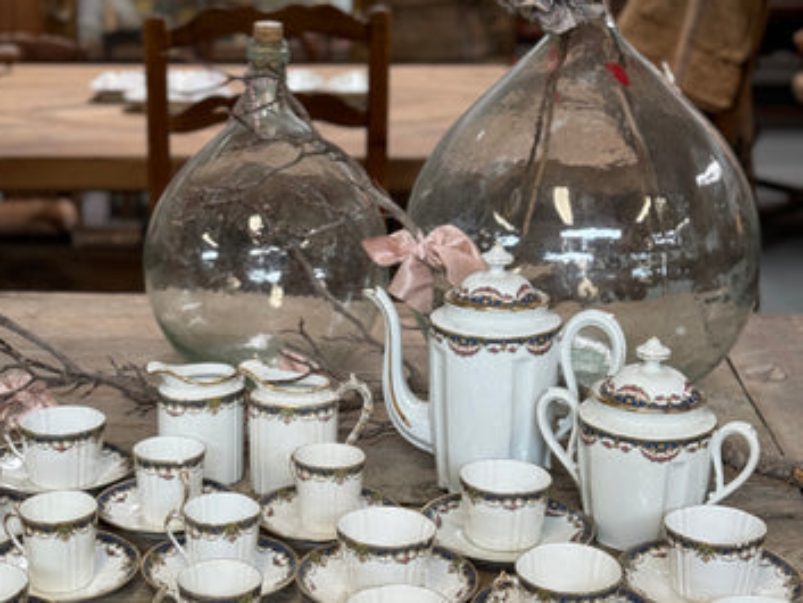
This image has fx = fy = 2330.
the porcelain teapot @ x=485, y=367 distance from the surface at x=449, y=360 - 0.03 m
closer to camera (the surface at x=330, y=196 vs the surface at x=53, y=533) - the surface at x=53, y=533
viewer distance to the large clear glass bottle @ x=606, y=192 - 2.08 m
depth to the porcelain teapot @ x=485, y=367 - 1.92 m
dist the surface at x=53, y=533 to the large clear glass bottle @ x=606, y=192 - 0.61 m
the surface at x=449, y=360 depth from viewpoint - 1.93 m
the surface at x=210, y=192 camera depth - 2.18 m
